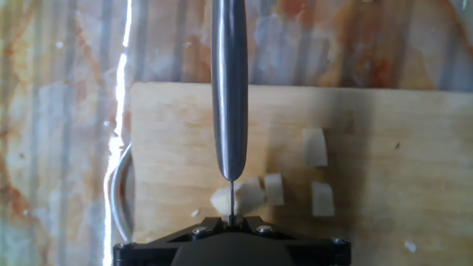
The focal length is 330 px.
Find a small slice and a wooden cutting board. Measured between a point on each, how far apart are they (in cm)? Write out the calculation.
Small slice: at (273, 178), depth ~ 29.3 cm
Wooden cutting board: at (397, 173), depth ~ 27.9 cm
Difference in the image plane ~ 10.2 cm
Depth difference = 29.3 - 27.9 = 1.4 cm
Total distance = sqrt(difference in the image plane**2 + depth difference**2) = sqrt(10.2**2 + 1.4**2) = 10.3 cm
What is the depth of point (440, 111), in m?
0.27
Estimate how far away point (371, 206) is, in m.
0.29
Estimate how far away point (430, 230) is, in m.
0.28
